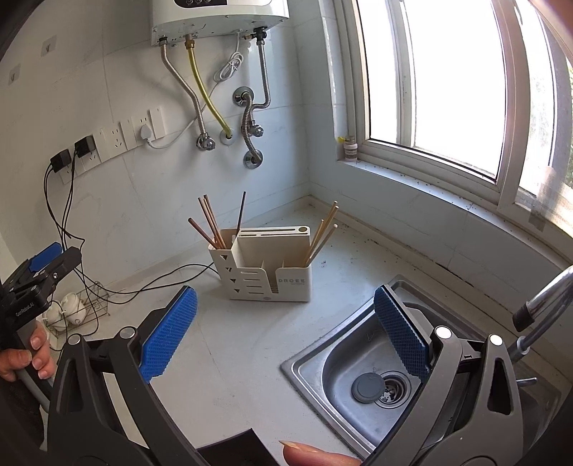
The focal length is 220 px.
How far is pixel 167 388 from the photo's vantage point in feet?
1.062

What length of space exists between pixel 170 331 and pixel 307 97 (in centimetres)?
75.8

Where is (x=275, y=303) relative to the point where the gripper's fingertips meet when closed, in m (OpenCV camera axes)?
(-0.022, 0.147, 0.380)

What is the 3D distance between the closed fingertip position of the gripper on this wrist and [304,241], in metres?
0.323

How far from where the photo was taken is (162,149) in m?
0.514

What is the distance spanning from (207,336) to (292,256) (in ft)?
0.905

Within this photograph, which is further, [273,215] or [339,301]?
[273,215]

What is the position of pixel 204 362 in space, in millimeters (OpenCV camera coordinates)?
(-172, 291, 383)

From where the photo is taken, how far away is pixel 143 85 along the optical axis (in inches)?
15.58

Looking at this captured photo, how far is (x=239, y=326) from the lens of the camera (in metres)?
0.461

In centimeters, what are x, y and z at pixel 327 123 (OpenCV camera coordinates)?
(13.5, -32.7, 63.2)

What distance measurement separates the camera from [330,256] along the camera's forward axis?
0.621 metres

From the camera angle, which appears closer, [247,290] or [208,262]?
[247,290]

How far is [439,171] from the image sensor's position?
442 mm

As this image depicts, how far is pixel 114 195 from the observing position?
481mm

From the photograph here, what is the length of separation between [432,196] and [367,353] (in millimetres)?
425

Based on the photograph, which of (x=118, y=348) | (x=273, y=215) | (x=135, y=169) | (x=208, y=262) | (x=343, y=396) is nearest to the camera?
(x=118, y=348)

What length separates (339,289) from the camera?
20.41 inches

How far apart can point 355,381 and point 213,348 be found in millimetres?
355

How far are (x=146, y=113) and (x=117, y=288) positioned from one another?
569 mm

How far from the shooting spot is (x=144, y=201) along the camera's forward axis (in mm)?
544

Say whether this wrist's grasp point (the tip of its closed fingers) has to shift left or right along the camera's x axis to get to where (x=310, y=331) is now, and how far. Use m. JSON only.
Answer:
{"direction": "right", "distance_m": 0.055}

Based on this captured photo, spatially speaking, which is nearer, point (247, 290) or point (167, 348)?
point (167, 348)

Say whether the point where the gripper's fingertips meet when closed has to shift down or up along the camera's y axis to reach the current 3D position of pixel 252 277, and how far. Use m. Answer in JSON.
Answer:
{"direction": "down", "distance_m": 0.074}

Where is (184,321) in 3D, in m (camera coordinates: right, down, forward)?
(-0.049, 0.046, 0.092)

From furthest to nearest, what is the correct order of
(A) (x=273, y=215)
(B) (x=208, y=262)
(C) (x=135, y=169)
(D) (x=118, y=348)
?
(A) (x=273, y=215), (B) (x=208, y=262), (C) (x=135, y=169), (D) (x=118, y=348)

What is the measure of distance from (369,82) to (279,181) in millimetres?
464
